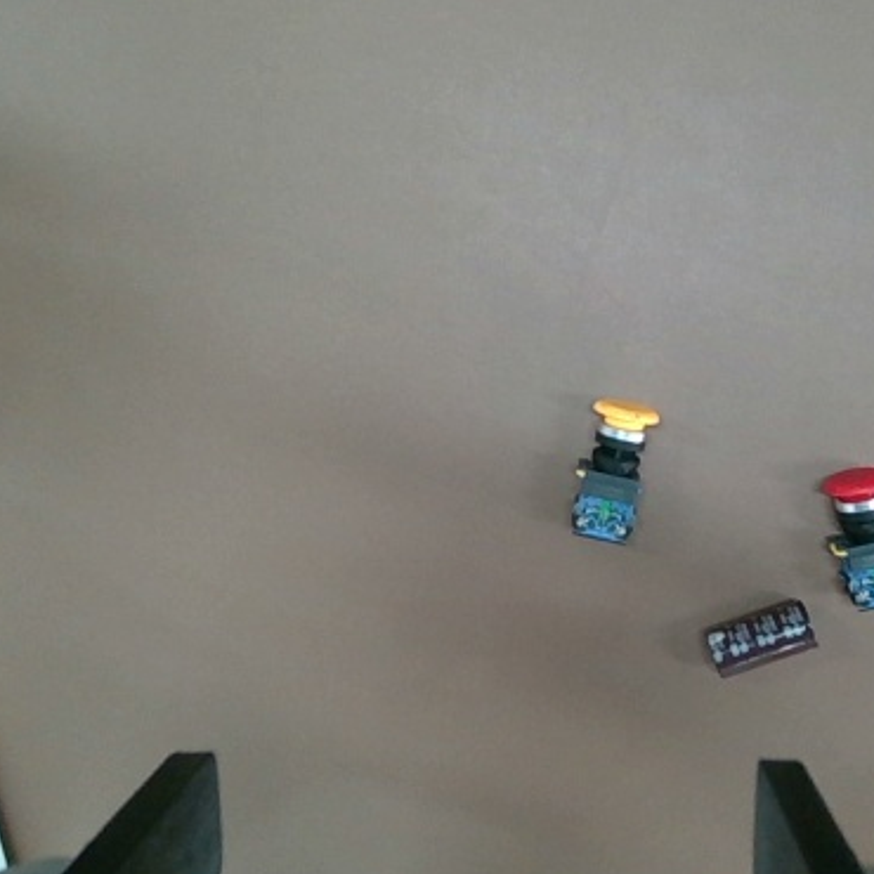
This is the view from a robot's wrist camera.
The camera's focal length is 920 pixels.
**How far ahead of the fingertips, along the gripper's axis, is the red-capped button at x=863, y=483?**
14.2 in

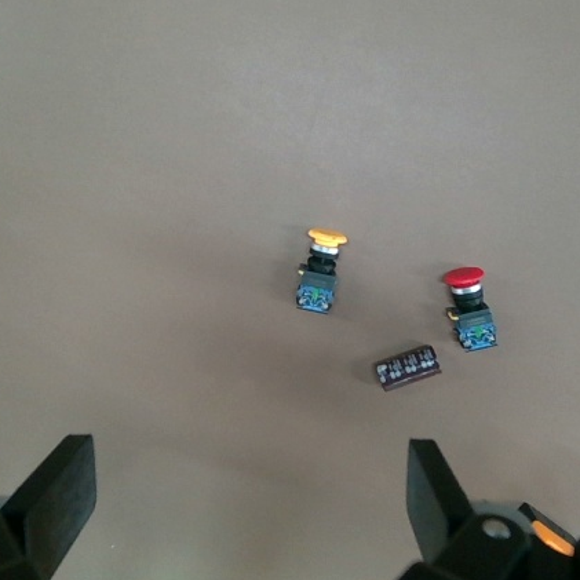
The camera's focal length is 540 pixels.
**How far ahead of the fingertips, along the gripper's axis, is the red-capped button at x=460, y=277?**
14.0 in

